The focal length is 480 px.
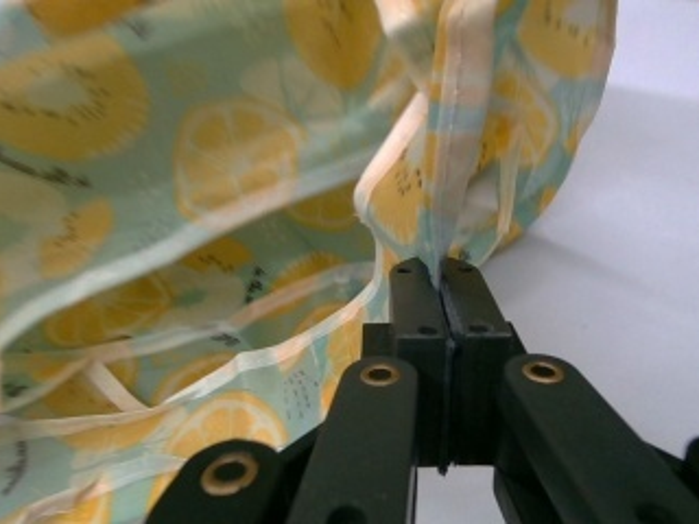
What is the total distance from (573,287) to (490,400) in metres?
0.134

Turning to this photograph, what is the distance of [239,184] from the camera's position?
174 mm

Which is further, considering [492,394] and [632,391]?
[632,391]

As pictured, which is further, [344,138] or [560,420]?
[344,138]

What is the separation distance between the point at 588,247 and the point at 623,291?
26 millimetres

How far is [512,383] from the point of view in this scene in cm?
6.6

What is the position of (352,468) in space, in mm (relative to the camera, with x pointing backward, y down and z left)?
(-52, 23, 0)

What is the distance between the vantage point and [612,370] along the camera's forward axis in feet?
0.538

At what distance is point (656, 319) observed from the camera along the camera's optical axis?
0.171 metres

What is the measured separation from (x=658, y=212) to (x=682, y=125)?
0.068 metres

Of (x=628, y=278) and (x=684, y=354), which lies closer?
(x=684, y=354)

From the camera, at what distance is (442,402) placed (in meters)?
0.078

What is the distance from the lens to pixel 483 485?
0.497 feet

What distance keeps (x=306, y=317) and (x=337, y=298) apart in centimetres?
1.5

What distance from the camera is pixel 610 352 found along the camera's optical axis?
0.168 m

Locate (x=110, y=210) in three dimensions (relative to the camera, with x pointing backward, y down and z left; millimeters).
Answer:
(-178, -18, 85)

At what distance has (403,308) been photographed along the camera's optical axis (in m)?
0.086

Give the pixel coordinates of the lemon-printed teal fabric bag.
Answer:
(145,164)
